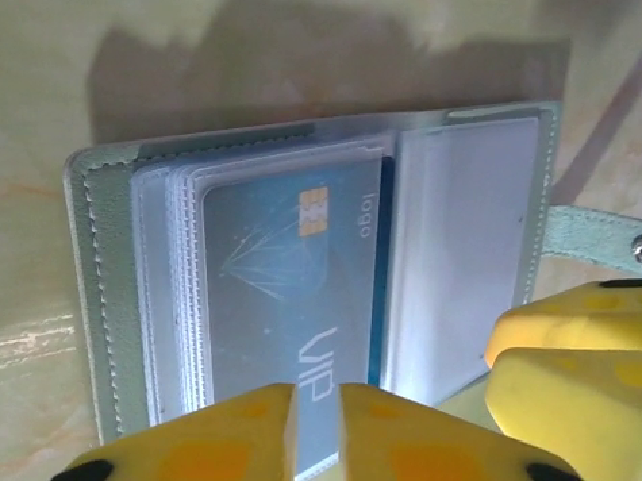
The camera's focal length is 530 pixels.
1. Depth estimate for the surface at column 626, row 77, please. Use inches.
The camera is 8.5 in from the surface at column 626, row 77.
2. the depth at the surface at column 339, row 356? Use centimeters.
Roughly 14.6 cm from the viewpoint.
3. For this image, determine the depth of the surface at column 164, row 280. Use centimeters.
The depth is 10.7 cm.
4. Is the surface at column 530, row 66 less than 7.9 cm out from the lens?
No.
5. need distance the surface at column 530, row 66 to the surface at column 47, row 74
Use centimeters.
roughly 14.7 cm
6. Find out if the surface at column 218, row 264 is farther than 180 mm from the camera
No.
